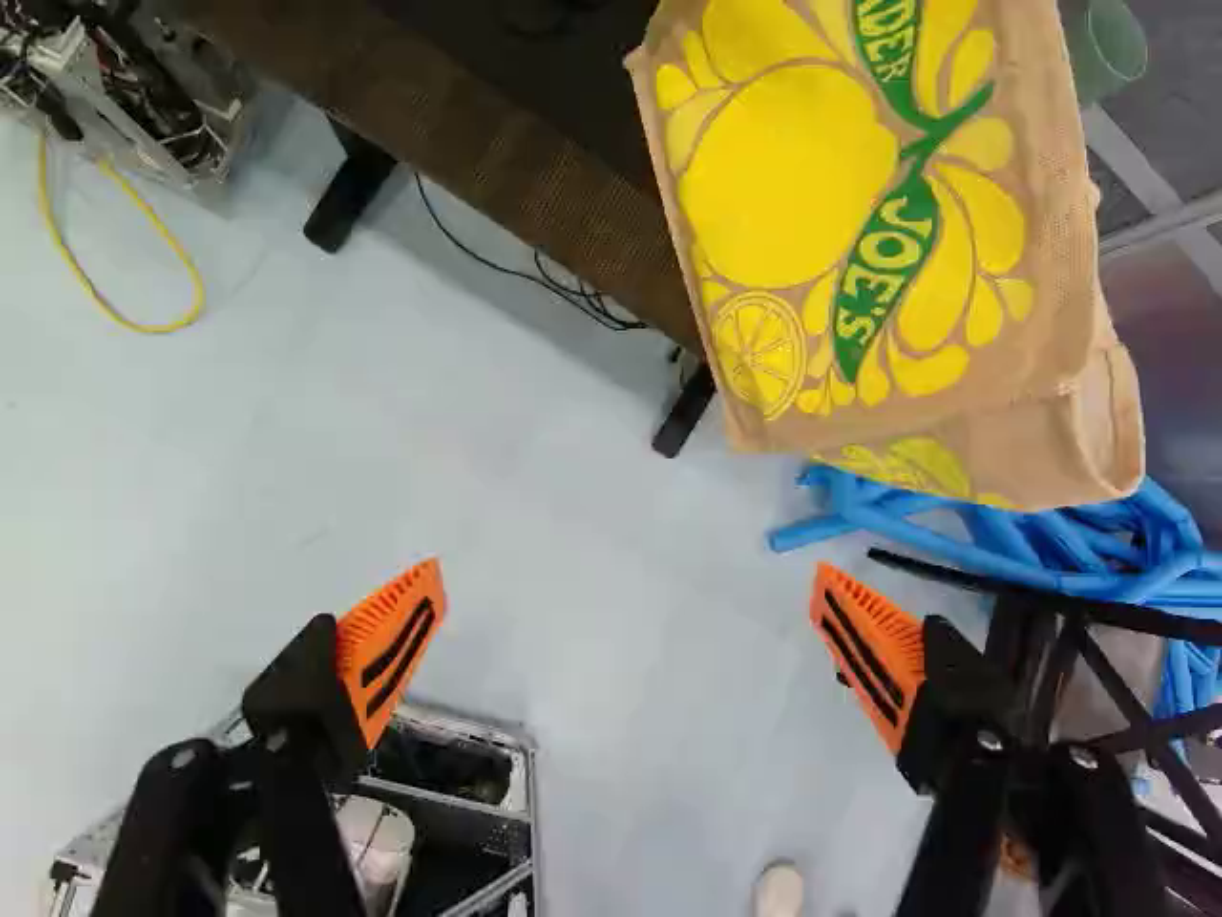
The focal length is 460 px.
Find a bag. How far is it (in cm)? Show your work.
Position in the image: (821, 211)
Endpoints: (687, 291), (1097, 207)
Size in pixels = sqrt((1097 - 687)^2 + (291 - 207)^2) = 419 px
True size: about 31.2 cm
Distance = focal length * true size / size in pixels = 460 * 31.2 / 419 = 34.3 cm
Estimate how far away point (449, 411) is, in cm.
104.3
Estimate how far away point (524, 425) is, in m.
1.082
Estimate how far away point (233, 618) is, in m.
0.942
